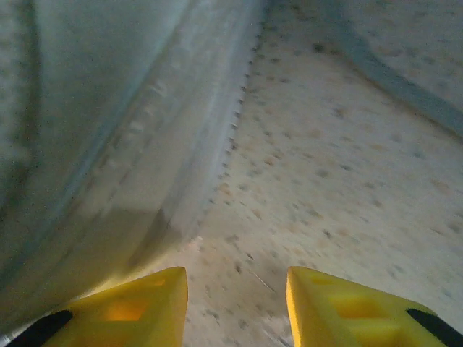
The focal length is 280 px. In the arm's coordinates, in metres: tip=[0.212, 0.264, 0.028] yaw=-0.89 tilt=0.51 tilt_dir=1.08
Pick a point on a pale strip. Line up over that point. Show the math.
Pale strip: pixel (391, 72)
Going straight down, the gripper lands at: (245, 265)
Gap right in the image ≈ 0.052 m
Gap up in the image ≈ 0.069 m
Image right, in the arm's axes = (cos(yaw), sin(yaw)) = (cos(-0.89), sin(-0.89)) = (0.629, -0.777)
Image up, in the arm's axes = (-sin(yaw), cos(yaw)) = (0.777, 0.629)
Move = gap right × image right + gap up × image up = 0.052 × (0.629, -0.777) + 0.069 × (0.777, 0.629) = (0.086, 0.003) m
Target = tip + move = (0.212, 0.264) + (0.086, 0.003) = (0.298, 0.267) m
Distance to move = √(0.086² + 0.003²) = 0.086 m
Already lined up (within 0.02 m)? 0.086 ≥ 0.02, so no
